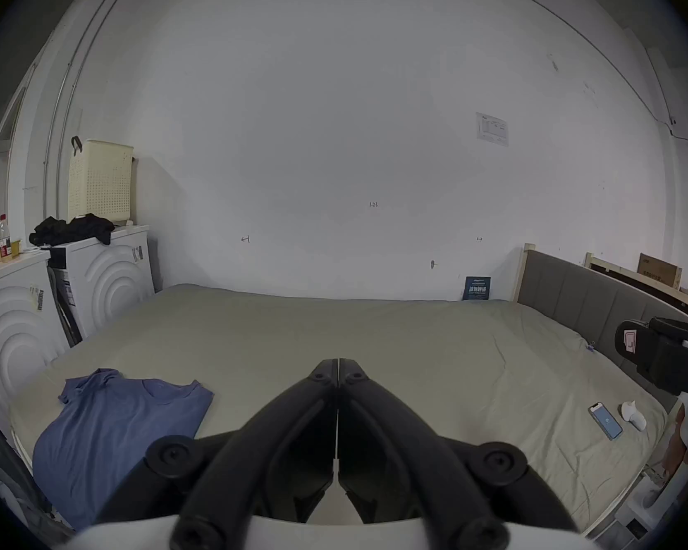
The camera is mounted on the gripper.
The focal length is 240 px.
Question: Depth comparison between the spot at pixel (254, 391) and the spot at pixel (146, 264): which is farther?
Answer: The spot at pixel (146, 264)

Question: The spot at pixel (524, 157) — depth? Roughly is fine.
Answer: 98 cm

Question: Can you tell me whether the spot at pixel (496, 265) or the spot at pixel (459, 120) is closer to the camera?
Answer: The spot at pixel (459, 120)

Question: Between the spot at pixel (254, 391) and the spot at pixel (524, 157), how far is it? Roughly is fine.
Answer: 167 cm

Question: How far is the spot at pixel (227, 281) from the spot at pixel (496, 265)? Roughly is fine.
Answer: 152 cm

Question: Estimate the distance that separates the spot at pixel (199, 139) and the spot at pixel (146, 264). Roughly is fine.
Answer: 74 cm

Question: Looking at this photo, what's the depth of the spot at pixel (227, 281)? Roughly is fine.
Answer: 118 cm

